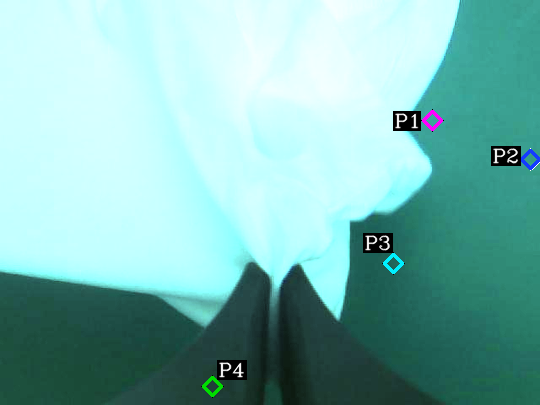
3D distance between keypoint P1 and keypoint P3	81 millimetres
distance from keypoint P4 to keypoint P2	215 millimetres
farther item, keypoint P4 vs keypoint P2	keypoint P2
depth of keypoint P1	225 millimetres
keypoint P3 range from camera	233 millimetres
